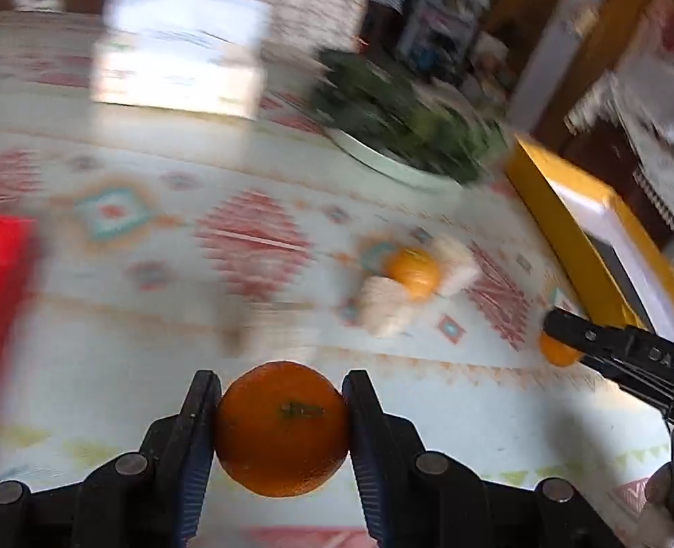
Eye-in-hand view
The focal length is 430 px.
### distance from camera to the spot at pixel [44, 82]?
0.305 m

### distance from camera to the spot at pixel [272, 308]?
0.194 m

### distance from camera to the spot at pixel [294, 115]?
0.402 m

